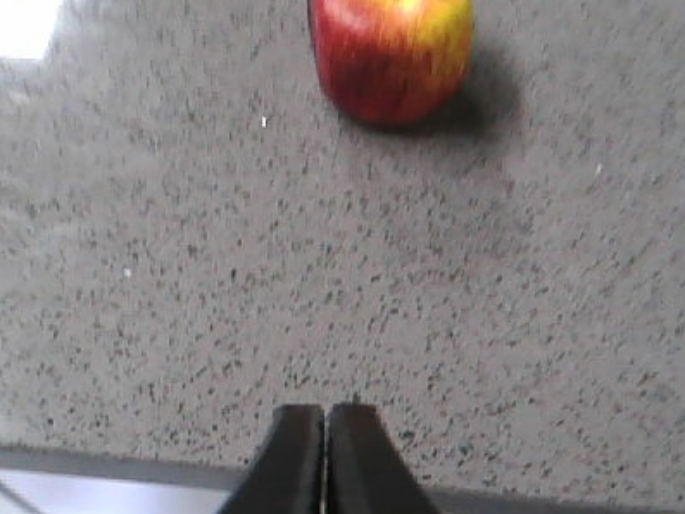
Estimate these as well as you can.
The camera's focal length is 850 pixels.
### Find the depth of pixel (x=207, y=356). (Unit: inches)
12.4 in, roughly.

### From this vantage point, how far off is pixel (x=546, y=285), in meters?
About 0.340 m from the camera.

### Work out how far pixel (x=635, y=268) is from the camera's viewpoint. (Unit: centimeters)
I'd estimate 34.6 cm.

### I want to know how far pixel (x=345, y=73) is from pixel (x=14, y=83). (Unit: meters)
Around 0.149 m, point to point.

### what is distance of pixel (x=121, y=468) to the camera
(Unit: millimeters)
Looks like 308 mm.

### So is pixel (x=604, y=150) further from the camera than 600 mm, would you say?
No.

